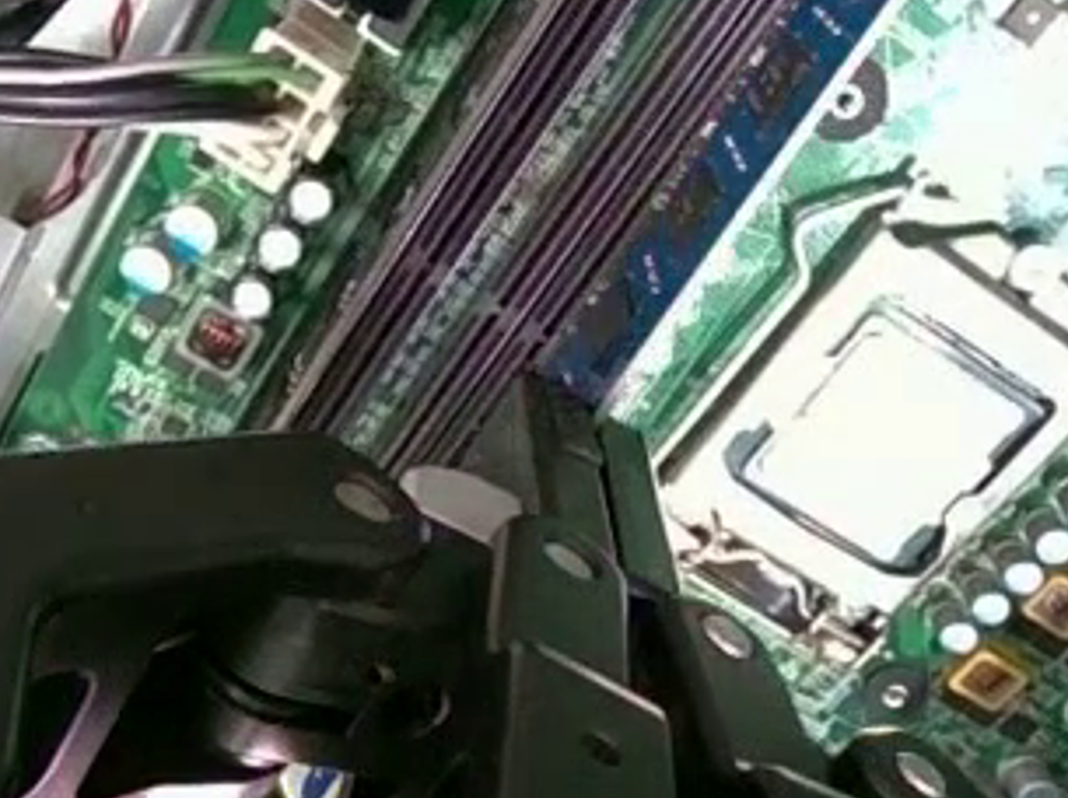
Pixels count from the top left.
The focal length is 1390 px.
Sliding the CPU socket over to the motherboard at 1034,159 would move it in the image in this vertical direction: up.
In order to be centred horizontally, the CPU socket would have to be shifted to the left.
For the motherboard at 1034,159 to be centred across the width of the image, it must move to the left.
